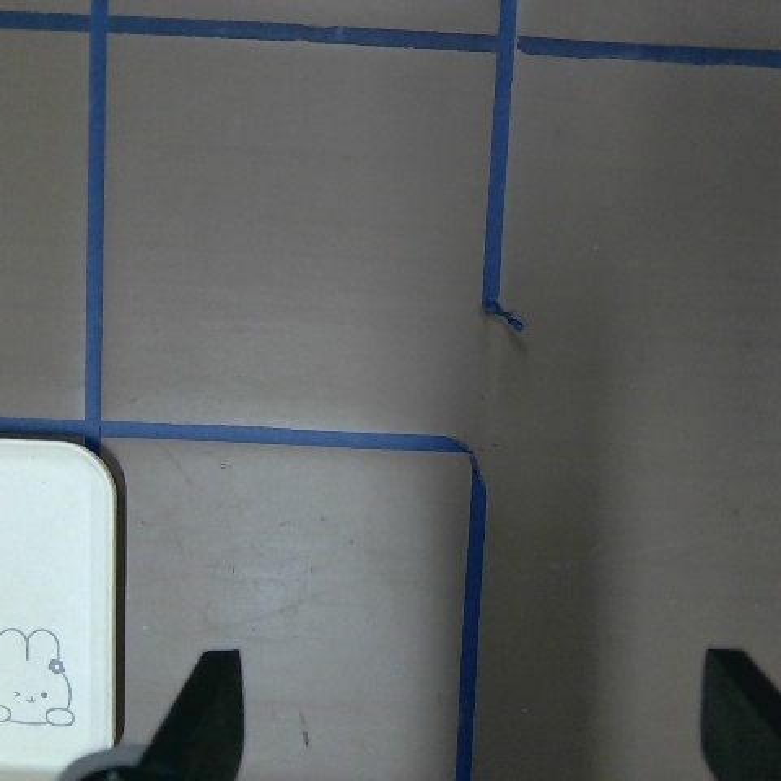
The lateral and vertical move bringing the gripper in line with the rabbit drawing is 26.4 cm left and 16.4 cm down.
From the look of it, the rabbit drawing is 47.8 cm from the camera.
